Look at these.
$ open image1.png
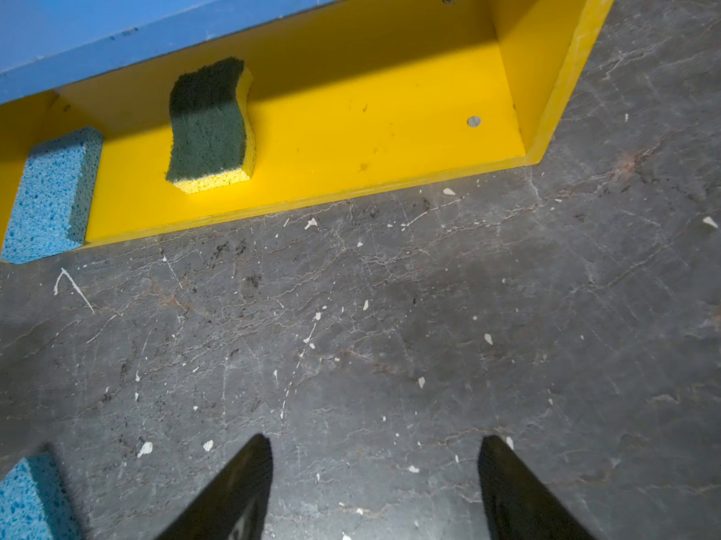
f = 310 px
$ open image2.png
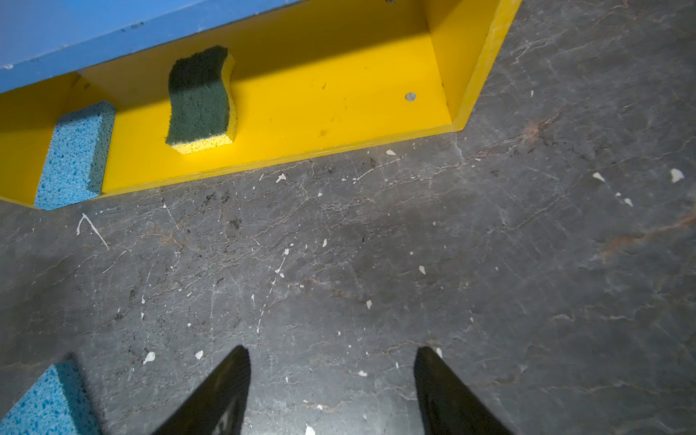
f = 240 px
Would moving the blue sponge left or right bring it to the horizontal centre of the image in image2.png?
right
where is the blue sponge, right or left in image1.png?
left
